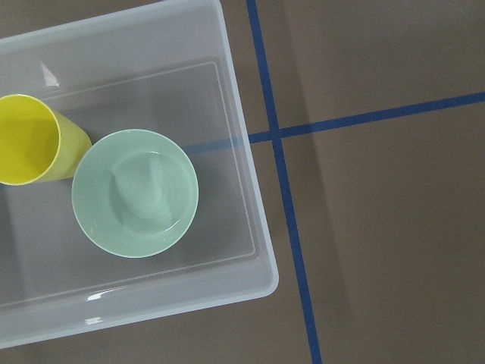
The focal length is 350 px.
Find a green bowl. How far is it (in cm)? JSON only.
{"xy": [135, 189], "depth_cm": 37.1}
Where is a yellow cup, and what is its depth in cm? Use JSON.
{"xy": [42, 145], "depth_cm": 36.3}
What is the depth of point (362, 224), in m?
0.36
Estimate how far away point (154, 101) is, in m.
0.38
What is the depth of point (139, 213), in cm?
36.8
